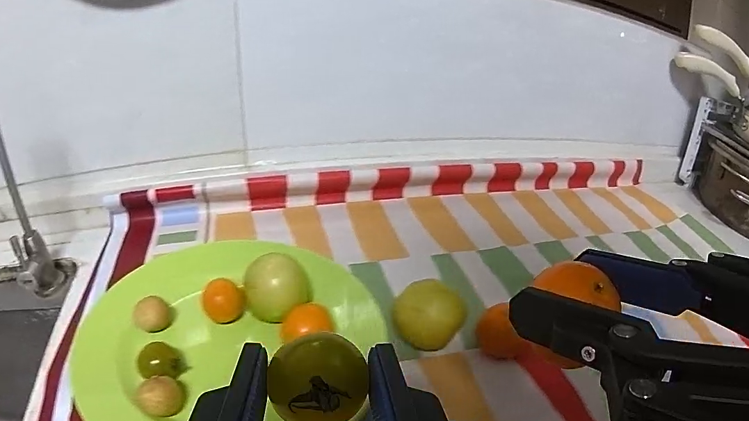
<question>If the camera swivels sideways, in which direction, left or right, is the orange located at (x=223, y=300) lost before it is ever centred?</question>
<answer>right</answer>
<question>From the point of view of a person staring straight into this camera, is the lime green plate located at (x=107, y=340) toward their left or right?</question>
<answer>right</answer>
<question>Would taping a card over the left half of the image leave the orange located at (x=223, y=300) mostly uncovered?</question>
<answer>no</answer>
